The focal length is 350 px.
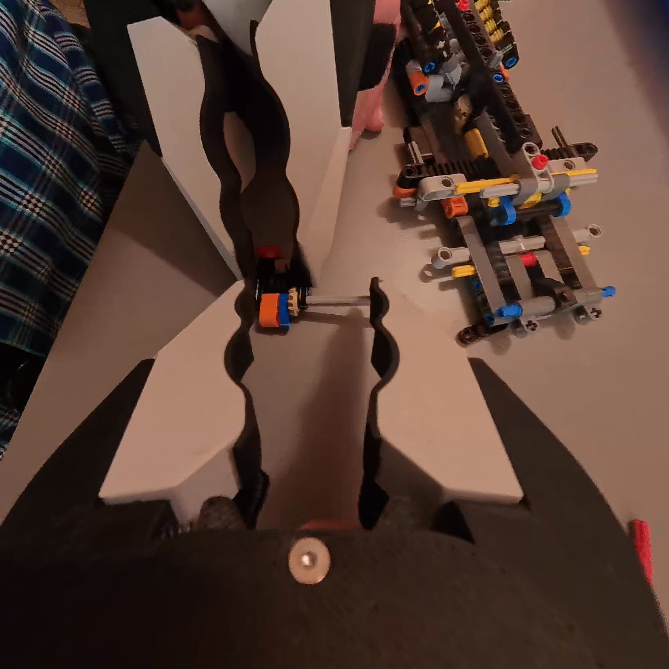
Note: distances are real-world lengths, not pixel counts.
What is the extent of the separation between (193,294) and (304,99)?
3.74 inches

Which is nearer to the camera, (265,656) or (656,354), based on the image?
(265,656)

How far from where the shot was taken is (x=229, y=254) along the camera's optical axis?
143 millimetres

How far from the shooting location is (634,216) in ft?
0.63

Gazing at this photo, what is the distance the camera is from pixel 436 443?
0.240ft

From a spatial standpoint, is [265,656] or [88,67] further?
[88,67]

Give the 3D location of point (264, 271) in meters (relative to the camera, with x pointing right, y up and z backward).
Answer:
(-0.033, 0.029, -0.158)

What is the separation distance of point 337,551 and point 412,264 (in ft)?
0.47

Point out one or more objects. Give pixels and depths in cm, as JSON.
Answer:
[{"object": "thin grey axle", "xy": [336, 299], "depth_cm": 16.1}, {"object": "small black sub-assembly", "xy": [279, 282], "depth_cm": 15.6}, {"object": "grey counter", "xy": [576, 419], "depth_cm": 16.5}]

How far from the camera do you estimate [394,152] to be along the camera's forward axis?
7.48 inches

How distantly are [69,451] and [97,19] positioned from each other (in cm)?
13.7

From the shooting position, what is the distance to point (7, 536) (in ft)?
0.18

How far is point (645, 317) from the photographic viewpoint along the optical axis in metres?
0.18

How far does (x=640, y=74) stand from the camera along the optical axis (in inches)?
8.60

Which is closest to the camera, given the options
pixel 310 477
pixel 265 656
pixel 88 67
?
pixel 265 656

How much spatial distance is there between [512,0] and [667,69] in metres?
0.10

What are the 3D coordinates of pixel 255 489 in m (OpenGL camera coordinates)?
(-0.032, -0.062, -0.144)

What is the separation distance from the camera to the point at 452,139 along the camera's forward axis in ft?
0.61
